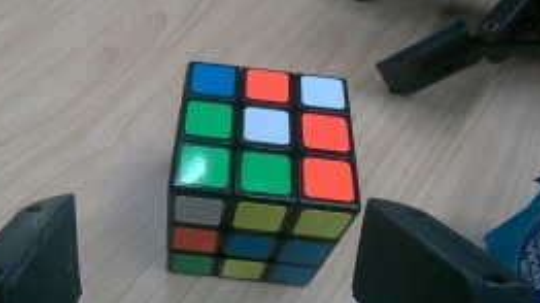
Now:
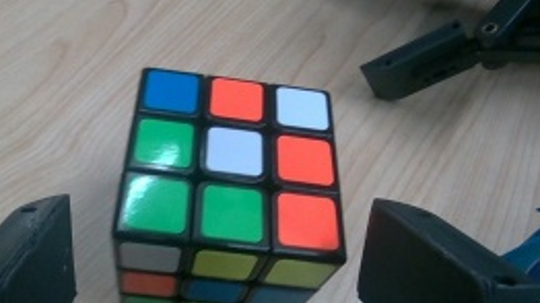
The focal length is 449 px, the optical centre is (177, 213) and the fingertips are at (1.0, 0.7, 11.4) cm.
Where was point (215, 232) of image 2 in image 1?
[252, 187]
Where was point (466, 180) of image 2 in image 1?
[476, 163]
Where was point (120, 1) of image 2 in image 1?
[159, 13]
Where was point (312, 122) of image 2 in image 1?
[331, 102]
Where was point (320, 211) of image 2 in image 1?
[338, 171]
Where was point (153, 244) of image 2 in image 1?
[202, 197]
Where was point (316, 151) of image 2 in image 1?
[334, 125]
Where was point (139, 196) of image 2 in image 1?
[189, 160]
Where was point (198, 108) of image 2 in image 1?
[236, 92]
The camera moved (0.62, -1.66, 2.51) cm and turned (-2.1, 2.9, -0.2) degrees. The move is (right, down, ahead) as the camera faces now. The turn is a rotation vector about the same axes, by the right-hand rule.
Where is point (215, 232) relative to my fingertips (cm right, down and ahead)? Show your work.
Match in image 1: (252, 187)
Lens distortion: small
Without the rotation = (252, 187) rotated by (2.1, -2.9, 0.2) degrees = (229, 171)
Parallax in y = 171 − 232 = -61 px
Pixels from centre = 171 − 213 = -42 px
Depth = (focal length × move down − pixels from centre × move ahead) ÷ parallax = (449 × (-1.66) − (-42) × 2.51) ÷ (-61) = (-745.34 − (-105.42)) ÷ (-61) = -639.92 ÷ (-61) = 10.5 cm
Right of the camera = (x − centre x) × depth ÷ focal length = (215 − 177) × 10.5 ÷ 449 = 0.9 cm
Down from the camera = (y − centre y) × depth ÷ focal length = (232 − 213) × 10.5 ÷ 449 = 0.4 cm
From the fingertips = (right, down, depth) − fingertips = (0.9, 0.4, 10.5) − (1.0, 0.7, 11.4) = (-0.1, -0.3, -0.9) cm
Between the fingers? yes
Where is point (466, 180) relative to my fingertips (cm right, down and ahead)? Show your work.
Match in image 1: (476, 163)
Lens distortion: small
Without the rotation = (476, 163) rotated by (2.1, -2.9, 0.2) degrees = (446, 149)
Parallax in y = 149 − 180 = -31 px
Pixels from centre = 149 − 213 = -64 px
Depth = (focal length × move down − pixels from centre × move ahead) ÷ parallax = (449 × (-1.66) − (-64) × 2.51) ÷ (-31) = (-745.34 − (-160.64)) ÷ (-31) = -584.7 ÷ (-31) = 18.9 cm
Right of the camera = (x − centre x) × depth ÷ focal length = (466 − 177) × 18.9 ÷ 449 = 12.2 cm
Down from the camera = (y − centre y) × depth ÷ focal length = (180 − 213) × 18.9 ÷ 449 = -1.4 cm
From the fingertips = (right, down, depth) − fingertips = (12.2, -1.4, 18.9) − (1.0, 0.7, 11.4) = (11.2, -2.1, 7.5) cm
Between the fingers? no
